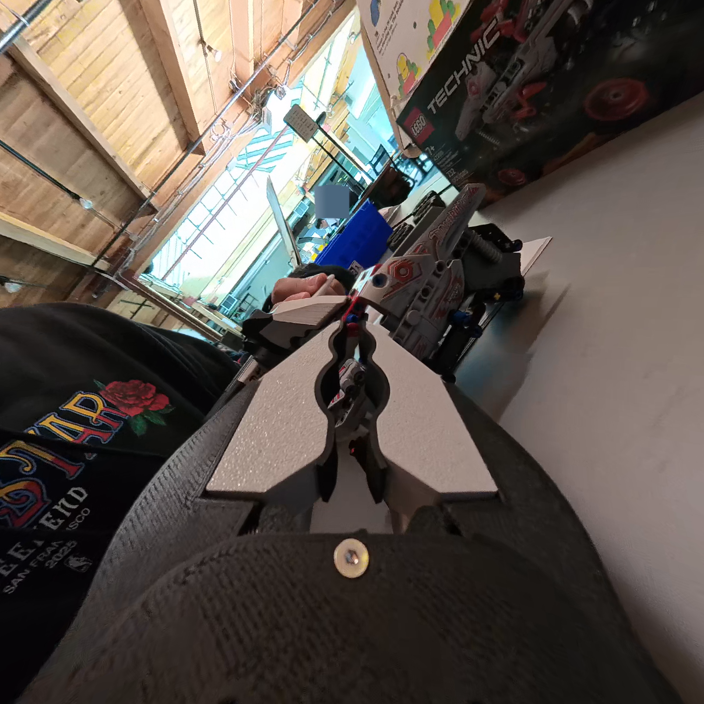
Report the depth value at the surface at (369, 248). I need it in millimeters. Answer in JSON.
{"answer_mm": 676}
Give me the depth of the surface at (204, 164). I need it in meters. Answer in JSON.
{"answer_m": 4.775}
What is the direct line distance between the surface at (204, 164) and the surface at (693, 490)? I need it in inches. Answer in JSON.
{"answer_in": 241.3}
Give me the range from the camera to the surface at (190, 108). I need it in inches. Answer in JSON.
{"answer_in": 154.3}
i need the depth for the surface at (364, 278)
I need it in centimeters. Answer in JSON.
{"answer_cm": 16.8}
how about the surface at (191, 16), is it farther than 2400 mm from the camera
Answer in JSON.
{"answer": true}
